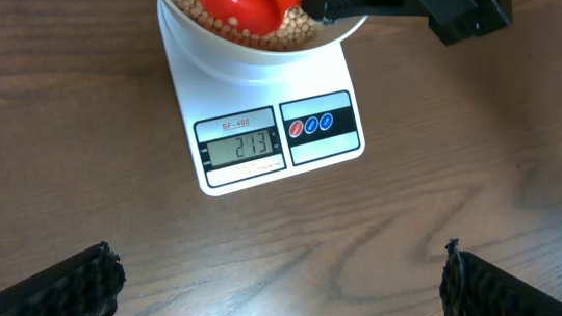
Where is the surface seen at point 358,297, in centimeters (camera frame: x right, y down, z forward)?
(7.0, 12.7, 30.8)

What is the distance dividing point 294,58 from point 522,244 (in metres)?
0.33

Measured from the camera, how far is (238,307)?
0.28m

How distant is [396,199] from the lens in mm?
328

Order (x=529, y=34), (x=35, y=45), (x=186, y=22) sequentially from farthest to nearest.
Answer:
(x=529, y=34)
(x=35, y=45)
(x=186, y=22)

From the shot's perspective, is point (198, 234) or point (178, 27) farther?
point (198, 234)

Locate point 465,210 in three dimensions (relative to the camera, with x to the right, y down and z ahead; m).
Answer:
(0.191, 0.054, 0.346)

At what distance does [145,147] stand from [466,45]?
0.35 m

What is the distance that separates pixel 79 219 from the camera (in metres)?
0.26

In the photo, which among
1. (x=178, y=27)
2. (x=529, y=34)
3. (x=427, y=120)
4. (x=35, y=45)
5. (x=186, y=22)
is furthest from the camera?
(x=529, y=34)

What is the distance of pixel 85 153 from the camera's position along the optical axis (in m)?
0.27

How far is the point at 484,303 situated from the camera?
0.261ft

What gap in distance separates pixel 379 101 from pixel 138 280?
26.8cm

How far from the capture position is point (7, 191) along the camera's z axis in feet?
0.82

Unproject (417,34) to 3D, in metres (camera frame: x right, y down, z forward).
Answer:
(0.147, -0.133, 0.357)

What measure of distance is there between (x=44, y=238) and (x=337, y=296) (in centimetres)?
24.1

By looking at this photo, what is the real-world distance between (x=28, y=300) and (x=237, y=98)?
0.23 m

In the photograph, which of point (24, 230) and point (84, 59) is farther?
point (84, 59)

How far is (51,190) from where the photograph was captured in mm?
256

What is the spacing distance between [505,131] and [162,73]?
14.29 inches

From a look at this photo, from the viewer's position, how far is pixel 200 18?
24.7 centimetres

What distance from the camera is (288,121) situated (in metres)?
0.29

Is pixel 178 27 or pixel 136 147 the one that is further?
pixel 136 147
